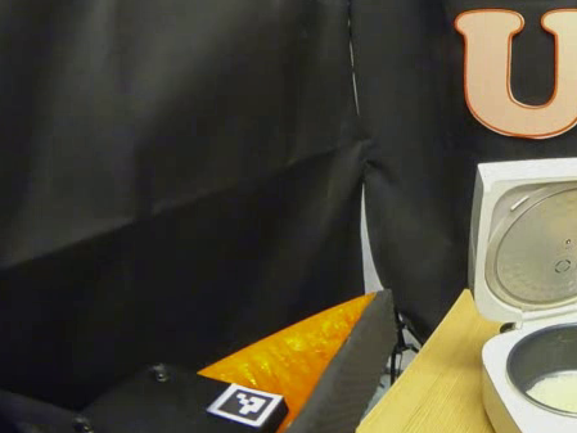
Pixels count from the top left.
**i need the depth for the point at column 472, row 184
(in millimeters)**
Along the camera's viewing axis, the point at column 472, row 184 is 903 millimeters out.

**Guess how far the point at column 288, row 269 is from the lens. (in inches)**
The camera is separated from the point at column 288, row 269 by 35.2 inches.

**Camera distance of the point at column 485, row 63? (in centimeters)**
The z-distance from the camera to the point at column 485, row 63 is 75.6 centimeters.

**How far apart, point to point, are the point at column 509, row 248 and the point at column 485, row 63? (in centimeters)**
The direct distance between the point at column 509, row 248 and the point at column 485, row 63 works out to 57.7 centimeters.

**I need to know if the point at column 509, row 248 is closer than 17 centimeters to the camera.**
No

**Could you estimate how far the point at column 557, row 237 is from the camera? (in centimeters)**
Seen from the camera, the point at column 557, row 237 lies at a depth of 39.3 centimeters.

